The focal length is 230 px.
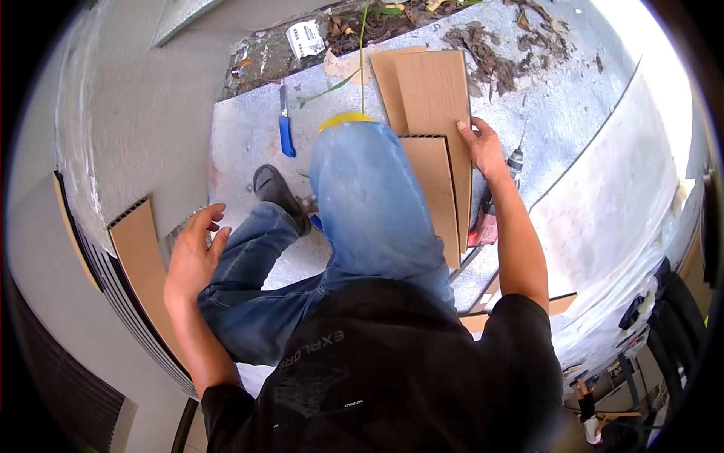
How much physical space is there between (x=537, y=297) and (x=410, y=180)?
306 millimetres

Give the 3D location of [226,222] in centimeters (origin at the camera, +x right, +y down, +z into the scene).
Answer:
(-53.2, -2.7, 78.7)

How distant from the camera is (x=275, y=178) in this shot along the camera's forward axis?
655mm

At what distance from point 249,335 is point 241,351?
1.54 inches

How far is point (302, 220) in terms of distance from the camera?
2.412 feet

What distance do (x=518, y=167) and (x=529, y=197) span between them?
216 millimetres

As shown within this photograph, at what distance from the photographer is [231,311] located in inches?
14.31

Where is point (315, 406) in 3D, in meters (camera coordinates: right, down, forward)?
(-0.050, 0.178, 0.181)

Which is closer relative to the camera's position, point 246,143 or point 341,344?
point 341,344

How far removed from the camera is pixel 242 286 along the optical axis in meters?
0.446

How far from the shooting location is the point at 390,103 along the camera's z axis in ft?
1.651

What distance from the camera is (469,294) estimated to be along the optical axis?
3.067 feet

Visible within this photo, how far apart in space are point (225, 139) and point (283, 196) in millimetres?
295

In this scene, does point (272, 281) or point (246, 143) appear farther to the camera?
point (272, 281)

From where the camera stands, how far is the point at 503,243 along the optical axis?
1.216 ft

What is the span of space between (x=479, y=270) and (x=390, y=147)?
0.710 m

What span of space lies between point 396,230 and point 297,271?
645 mm

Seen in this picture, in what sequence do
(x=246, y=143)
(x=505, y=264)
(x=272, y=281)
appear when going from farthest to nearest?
(x=272, y=281), (x=246, y=143), (x=505, y=264)

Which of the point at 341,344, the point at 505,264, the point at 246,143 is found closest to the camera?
the point at 341,344

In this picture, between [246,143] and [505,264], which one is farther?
[246,143]

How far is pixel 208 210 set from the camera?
29.5 cm

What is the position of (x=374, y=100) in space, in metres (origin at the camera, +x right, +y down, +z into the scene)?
(0.026, -0.343, 0.559)

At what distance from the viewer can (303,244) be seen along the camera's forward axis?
833 mm
